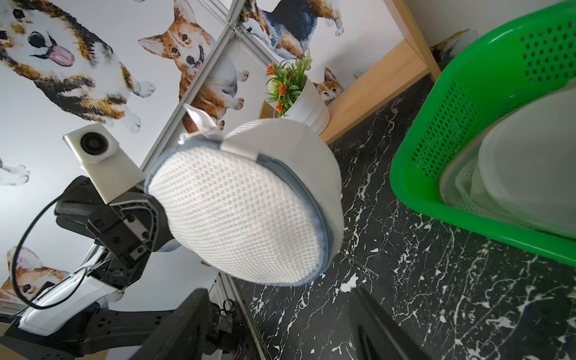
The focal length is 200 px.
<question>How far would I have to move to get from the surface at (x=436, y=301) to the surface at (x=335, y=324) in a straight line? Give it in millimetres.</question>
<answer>168 millimetres</answer>
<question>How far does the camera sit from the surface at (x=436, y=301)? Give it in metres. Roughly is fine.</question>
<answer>0.27 metres</answer>
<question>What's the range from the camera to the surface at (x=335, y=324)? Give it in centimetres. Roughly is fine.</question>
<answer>36 centimetres</answer>
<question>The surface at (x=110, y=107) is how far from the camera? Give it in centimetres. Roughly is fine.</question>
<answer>60 centimetres</answer>
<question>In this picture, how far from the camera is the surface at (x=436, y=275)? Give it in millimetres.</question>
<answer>282 millimetres</answer>
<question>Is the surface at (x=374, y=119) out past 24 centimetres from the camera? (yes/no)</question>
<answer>yes</answer>
